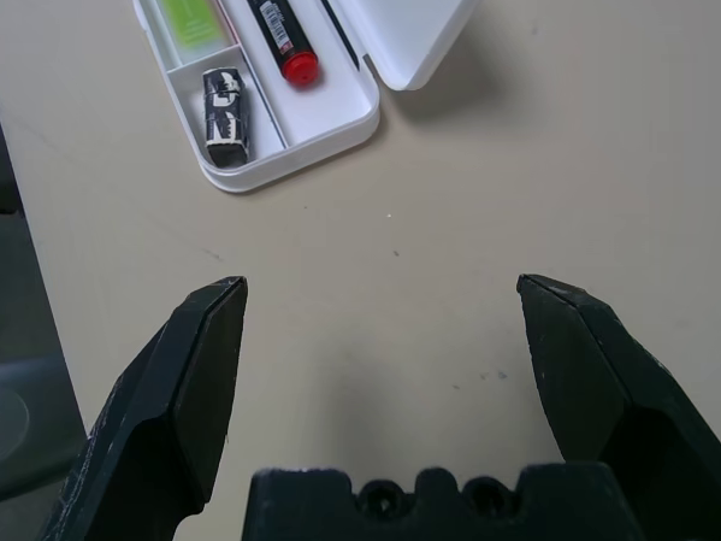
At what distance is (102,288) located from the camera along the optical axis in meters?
0.198

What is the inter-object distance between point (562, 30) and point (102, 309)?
0.837ft

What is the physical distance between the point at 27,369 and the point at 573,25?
0.403 meters

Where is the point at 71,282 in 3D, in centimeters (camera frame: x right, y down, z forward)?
(-12.3, 0.5, 19.7)

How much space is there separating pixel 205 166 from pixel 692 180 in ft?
0.725

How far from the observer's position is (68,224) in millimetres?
204

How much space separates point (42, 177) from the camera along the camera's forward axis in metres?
0.209

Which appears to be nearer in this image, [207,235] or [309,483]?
[309,483]

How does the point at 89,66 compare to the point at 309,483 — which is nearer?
the point at 309,483

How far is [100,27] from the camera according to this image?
0.231 meters

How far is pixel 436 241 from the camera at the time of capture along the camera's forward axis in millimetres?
210

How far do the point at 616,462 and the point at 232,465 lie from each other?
14.4 centimetres

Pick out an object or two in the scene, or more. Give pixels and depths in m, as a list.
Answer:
- tiny black-and-silver clip [224,117]: 0.207 m

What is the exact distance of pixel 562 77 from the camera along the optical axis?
23.2 cm

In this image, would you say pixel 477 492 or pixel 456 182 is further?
pixel 456 182

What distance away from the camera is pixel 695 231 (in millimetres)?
213

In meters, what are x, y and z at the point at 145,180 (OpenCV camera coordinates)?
(-0.098, -0.041, 0.211)

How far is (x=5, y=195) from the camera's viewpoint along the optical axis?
0.409 meters
